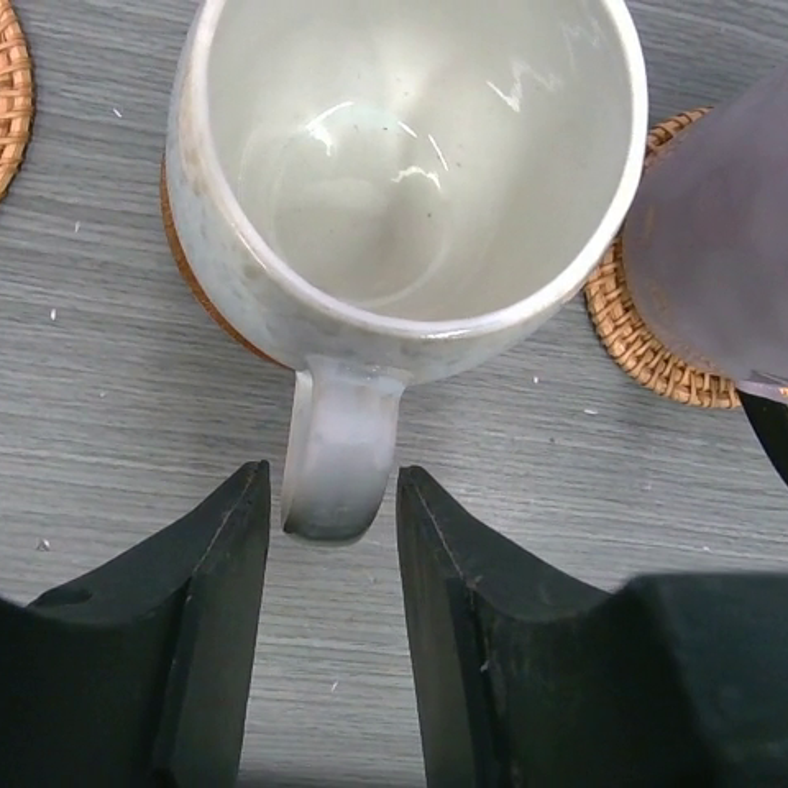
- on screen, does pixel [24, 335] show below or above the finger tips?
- Above
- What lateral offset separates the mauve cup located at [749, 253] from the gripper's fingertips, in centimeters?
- Right: 9.1 centimeters
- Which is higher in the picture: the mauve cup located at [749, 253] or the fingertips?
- The mauve cup located at [749, 253]
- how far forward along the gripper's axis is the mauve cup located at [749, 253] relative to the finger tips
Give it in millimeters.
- 32 millimeters
